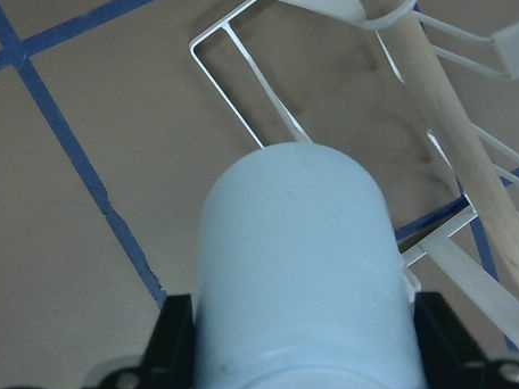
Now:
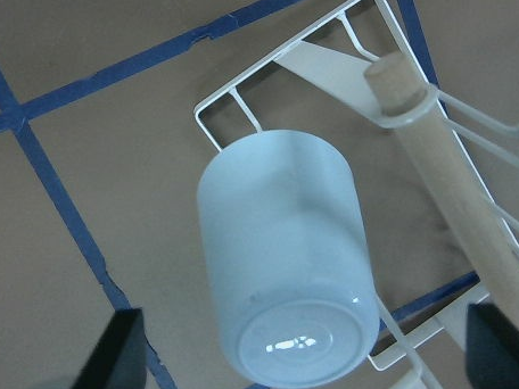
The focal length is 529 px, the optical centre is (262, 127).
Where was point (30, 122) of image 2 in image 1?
[31, 58]
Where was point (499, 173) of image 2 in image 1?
[479, 107]
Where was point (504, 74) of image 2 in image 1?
[485, 11]
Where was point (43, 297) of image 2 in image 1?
[49, 227]
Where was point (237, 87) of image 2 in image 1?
[230, 22]
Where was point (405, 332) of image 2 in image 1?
hidden
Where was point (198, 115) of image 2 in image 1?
[193, 50]
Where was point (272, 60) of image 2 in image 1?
out of view
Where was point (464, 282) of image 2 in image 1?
[446, 211]
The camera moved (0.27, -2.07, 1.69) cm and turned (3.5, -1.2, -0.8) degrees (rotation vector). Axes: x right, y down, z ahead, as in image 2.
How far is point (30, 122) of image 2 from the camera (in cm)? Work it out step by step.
In image 1: (31, 58)
Lens distortion: small
Without the rotation = (31, 58) rotated by (-3.5, 1.2, 0.8) degrees = (46, 88)
Disparity in y = 88 − 122 = -34 px
Pixels from centre = 88 − 127 = -39 px
Depth = (focal length × move down − pixels from centre × move ahead) ÷ disparity = (529 × (-2.07) − (-39) × 1.69) ÷ (-34) = (-1095.03 − (-65.91)) ÷ (-34) = -1029.12 ÷ (-34) = 30.3 cm
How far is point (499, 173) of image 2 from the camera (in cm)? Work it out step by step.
In image 1: (479, 107)
Lens distortion: small
Without the rotation = (479, 107) rotated by (-3.5, 1.2, 0.8) degrees = (492, 142)
Disparity in y = 142 − 173 = -31 px
Pixels from centre = 142 − 127 = 15 px
Depth = (focal length × move down − pixels from centre × move ahead) ÷ disparity = (529 × (-2.07) − 15 × 1.69) ÷ (-31) = (-1095.03 − 25.35) ÷ (-31) = -1120.38 ÷ (-31) = 36.1 cm
